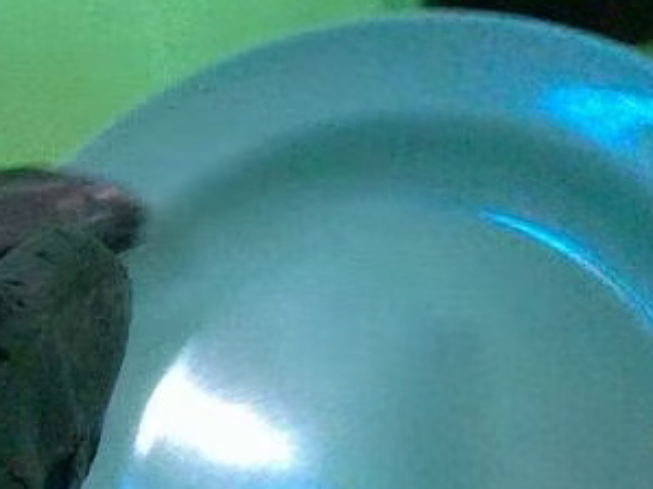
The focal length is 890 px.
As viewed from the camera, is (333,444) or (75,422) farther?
(333,444)

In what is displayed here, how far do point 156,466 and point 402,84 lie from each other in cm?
10.1

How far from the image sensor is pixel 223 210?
0.693 feet

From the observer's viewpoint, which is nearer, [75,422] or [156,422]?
[75,422]

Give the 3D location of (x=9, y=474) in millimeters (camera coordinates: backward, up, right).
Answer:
(-73, -19, -26)

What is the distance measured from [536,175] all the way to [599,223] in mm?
17

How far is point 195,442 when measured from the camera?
0.201m

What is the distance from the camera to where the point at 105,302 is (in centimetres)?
9.5

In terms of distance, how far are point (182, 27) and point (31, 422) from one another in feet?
0.988

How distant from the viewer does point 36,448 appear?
7.8cm

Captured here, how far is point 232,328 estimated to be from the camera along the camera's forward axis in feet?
0.686

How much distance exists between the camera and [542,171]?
18.6cm

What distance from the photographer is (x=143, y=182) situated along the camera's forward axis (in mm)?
208

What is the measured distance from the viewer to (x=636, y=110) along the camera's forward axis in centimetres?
17.1

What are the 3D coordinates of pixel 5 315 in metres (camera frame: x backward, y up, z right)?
(-0.079, -0.006, -0.028)

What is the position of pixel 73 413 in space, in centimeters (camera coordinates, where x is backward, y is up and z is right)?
(-8.6, -1.6, -2.4)

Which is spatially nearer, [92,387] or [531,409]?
[92,387]

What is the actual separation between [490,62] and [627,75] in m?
0.029

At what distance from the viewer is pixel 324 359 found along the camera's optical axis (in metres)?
0.198

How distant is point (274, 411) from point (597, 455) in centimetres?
6.9

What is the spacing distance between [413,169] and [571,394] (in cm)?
6.1
